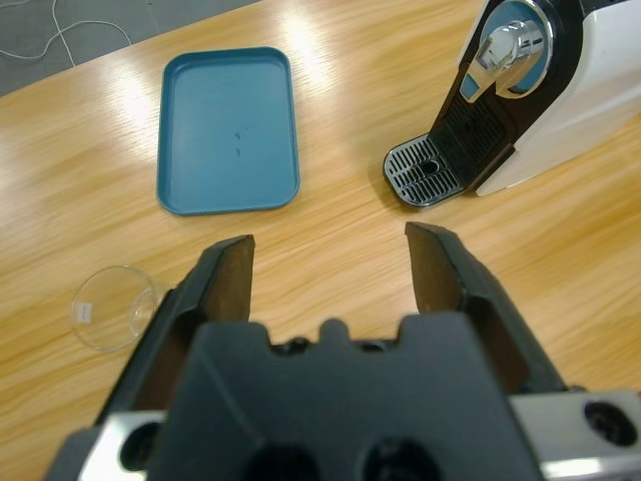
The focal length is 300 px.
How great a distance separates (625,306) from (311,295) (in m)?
0.354

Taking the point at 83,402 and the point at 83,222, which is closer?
the point at 83,402

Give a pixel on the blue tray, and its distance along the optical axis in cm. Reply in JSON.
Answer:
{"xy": [231, 130], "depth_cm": 38.0}

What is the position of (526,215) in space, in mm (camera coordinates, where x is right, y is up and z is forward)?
(237, 52, 354)

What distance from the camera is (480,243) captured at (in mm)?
345

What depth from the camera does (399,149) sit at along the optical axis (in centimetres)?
35.0

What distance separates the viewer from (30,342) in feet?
1.037

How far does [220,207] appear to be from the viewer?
348 mm

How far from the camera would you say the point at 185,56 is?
15.65 inches

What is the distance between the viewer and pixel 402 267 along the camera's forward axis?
33.9 centimetres

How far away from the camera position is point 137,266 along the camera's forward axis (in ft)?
1.107

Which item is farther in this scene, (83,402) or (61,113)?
(61,113)

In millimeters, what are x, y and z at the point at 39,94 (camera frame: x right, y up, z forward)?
(-396, 227, 394)

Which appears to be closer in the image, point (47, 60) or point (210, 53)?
point (210, 53)

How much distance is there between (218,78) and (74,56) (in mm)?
1551

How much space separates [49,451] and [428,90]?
1.975 ft

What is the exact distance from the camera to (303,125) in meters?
0.383

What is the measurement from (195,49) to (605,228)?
22.80 inches
